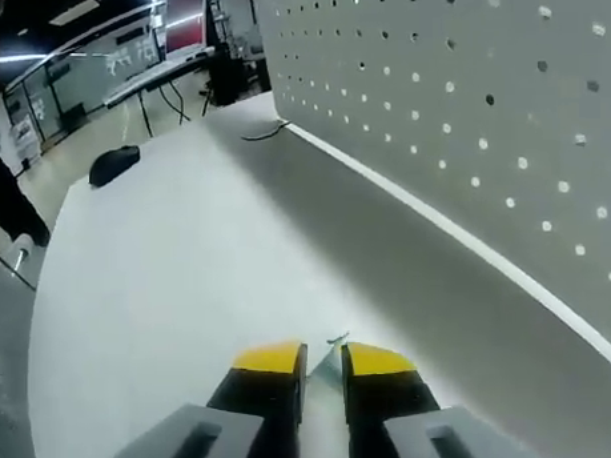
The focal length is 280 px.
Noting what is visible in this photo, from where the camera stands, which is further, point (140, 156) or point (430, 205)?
point (140, 156)

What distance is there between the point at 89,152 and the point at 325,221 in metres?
4.568

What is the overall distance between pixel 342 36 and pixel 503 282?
0.679 ft

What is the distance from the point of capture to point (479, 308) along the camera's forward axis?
0.136 m

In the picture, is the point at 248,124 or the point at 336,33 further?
the point at 248,124

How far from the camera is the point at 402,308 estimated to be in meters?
0.150

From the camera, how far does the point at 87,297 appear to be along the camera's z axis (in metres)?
0.190

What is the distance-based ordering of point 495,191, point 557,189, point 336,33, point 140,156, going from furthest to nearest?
point 140,156, point 336,33, point 495,191, point 557,189

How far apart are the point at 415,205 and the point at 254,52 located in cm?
425.0

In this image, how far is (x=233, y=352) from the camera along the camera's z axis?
146mm

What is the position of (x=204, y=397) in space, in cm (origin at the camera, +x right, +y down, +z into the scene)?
(-5.6, 9.3, 12.7)

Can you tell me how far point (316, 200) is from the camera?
233 mm

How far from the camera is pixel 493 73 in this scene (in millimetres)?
97

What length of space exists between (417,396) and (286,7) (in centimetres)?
30.3

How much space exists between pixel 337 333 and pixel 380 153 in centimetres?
14.1

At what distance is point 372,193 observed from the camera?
227mm

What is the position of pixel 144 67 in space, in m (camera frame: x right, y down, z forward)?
(-3.147, -3.022, 4.082)

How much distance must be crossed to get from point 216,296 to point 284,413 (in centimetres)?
12.3

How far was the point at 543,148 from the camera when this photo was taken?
0.092m

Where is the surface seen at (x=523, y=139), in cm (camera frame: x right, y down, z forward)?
(10.5, -4.2, 10.0)

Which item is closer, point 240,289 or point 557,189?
point 557,189

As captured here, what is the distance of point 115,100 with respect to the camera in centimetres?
41.4

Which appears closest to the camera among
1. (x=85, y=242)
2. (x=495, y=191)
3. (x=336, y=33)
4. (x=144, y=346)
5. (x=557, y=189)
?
(x=557, y=189)
